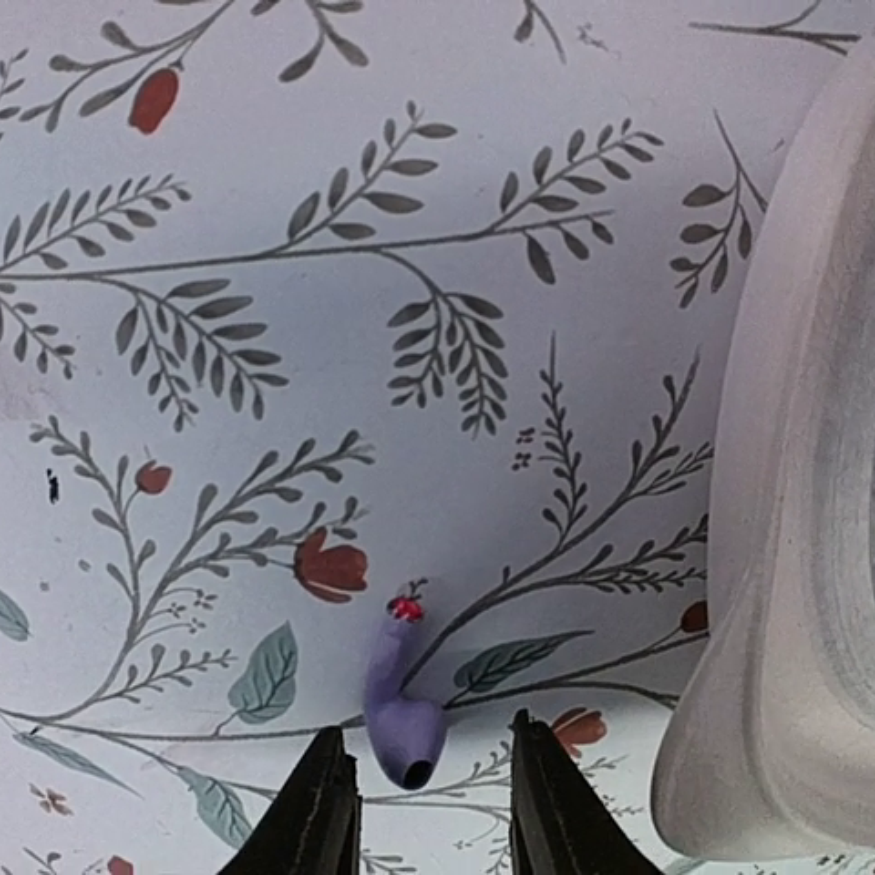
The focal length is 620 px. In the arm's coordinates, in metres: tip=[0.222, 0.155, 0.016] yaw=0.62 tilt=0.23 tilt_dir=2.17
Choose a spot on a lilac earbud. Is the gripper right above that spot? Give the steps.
Lilac earbud: pixel (407, 728)
Where the gripper would land: (431, 716)
Gap right in the picture: about -0.005 m
Gap up in the picture: about -0.002 m
Picture right, in the arm's axes = (cos(yaw), sin(yaw)) = (cos(0.62), sin(0.62)) = (0.814, 0.581)
Picture up, in the arm's axes = (-sin(yaw), cos(yaw)) = (-0.581, 0.814)
Move = gap right * picture right + gap up * picture up = -0.005 * (0.814, 0.581) + (-0.002) * (-0.581, 0.814) = (-0.003, -0.005) m
Target = tip + move = (0.222, 0.155) + (-0.003, -0.005) = (0.219, 0.150) m
Length of the move = sqrt((-0.003)^2 + (-0.005)^2) = 0.006 m
Lined up (within 0.02 m)? 0.006 < 0.02, so yes
